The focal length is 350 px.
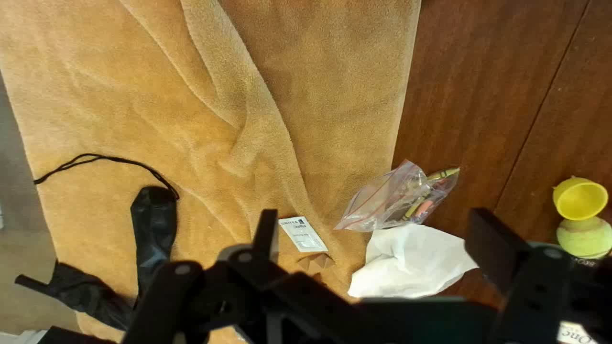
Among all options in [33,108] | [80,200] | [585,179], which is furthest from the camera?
[80,200]

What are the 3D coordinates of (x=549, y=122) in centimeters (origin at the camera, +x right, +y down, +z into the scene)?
(31.5, -6.8, 45.8)

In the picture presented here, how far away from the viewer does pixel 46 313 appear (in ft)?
6.135

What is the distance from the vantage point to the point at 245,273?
107 mm

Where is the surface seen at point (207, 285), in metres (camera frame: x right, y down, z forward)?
(-0.032, 0.035, 0.110)

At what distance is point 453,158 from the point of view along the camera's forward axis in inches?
19.69

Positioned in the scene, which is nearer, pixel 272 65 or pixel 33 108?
pixel 272 65

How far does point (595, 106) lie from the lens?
1.445 feet

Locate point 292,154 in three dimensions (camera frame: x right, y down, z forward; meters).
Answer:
(-0.023, -0.029, 0.507)

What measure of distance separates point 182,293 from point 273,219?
5.6 centimetres

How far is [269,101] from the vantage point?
47.6cm

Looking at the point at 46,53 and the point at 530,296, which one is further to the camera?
the point at 46,53

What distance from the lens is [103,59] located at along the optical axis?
1.621ft

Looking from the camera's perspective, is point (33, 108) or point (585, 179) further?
point (33, 108)

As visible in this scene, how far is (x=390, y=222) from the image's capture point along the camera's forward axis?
1.706 feet

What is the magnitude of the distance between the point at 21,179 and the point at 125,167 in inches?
49.44

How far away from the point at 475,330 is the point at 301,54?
41.9 centimetres

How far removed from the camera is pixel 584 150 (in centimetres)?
46.9

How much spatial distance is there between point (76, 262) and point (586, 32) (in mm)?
908

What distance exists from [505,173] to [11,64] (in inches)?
28.93

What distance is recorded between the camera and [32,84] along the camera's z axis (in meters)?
0.527

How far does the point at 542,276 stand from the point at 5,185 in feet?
6.353

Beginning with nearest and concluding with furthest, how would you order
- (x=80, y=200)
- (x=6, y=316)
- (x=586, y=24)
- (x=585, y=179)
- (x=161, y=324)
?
(x=161, y=324) → (x=586, y=24) → (x=585, y=179) → (x=80, y=200) → (x=6, y=316)
